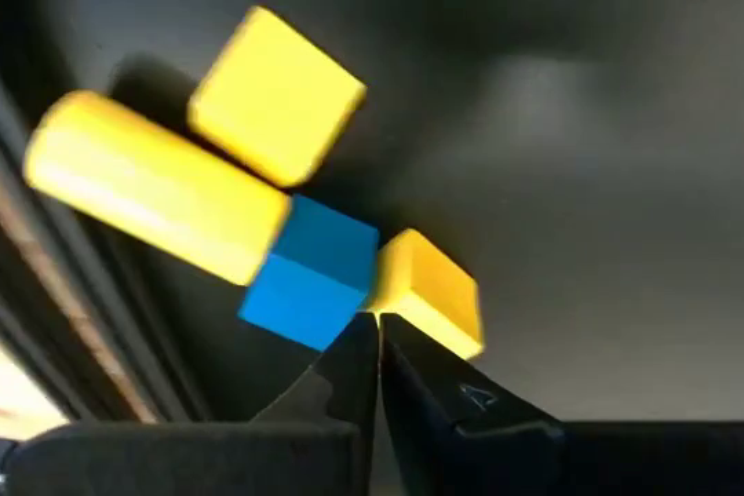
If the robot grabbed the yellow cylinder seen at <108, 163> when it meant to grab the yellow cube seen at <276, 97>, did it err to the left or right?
Left.
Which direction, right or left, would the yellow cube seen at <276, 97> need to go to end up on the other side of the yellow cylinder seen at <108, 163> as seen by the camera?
Left.
